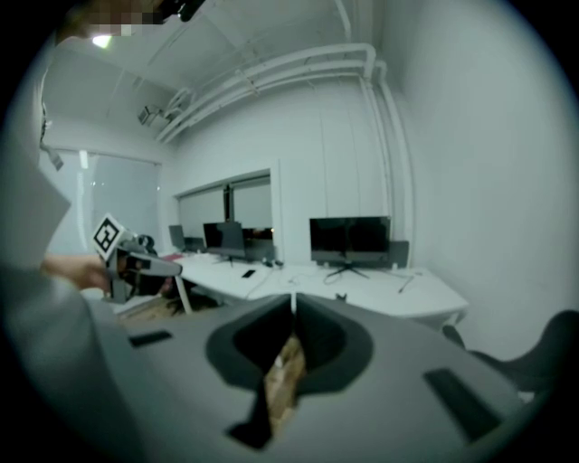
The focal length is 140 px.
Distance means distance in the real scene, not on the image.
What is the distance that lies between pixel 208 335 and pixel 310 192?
52.50 inches

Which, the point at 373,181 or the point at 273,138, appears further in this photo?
the point at 273,138

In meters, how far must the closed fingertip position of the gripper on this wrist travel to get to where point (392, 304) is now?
0.816

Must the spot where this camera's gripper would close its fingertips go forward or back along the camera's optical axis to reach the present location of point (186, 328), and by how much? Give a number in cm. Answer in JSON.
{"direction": "back", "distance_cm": 6.3}

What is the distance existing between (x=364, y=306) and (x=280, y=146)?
5.196 feet

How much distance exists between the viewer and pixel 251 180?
1.690 meters

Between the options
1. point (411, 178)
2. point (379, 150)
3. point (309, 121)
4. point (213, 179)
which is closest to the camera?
point (411, 178)

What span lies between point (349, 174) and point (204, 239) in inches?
79.45

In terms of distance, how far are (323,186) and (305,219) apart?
0.361m

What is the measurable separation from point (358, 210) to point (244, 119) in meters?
1.820

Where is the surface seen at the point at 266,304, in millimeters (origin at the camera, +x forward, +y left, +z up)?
(85, 19, -53)

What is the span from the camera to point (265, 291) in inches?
33.44

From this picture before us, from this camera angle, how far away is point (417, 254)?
0.962 metres

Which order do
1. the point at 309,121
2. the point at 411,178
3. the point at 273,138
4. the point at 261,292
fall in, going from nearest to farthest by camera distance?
the point at 261,292
the point at 411,178
the point at 309,121
the point at 273,138

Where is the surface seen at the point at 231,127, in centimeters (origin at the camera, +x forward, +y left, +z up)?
(157.3, 87.7, 138.8)

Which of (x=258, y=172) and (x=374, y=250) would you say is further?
(x=258, y=172)

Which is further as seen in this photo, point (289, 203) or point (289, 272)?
point (289, 203)

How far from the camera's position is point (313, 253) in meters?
1.120

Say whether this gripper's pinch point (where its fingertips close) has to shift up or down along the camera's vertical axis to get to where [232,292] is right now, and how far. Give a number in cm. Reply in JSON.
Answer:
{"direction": "down", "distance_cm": 40.3}

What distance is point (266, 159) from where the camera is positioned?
142.9cm

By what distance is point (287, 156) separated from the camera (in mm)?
1352

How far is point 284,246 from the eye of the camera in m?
1.427

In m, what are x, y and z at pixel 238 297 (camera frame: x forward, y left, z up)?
(0.835, 0.378, -0.490)

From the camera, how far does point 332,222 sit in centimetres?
102.2

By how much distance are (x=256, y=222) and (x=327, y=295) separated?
4.112 ft

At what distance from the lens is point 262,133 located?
1424 mm

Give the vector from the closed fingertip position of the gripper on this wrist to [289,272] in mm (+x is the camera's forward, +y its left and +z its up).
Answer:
(1049, 33, -350)
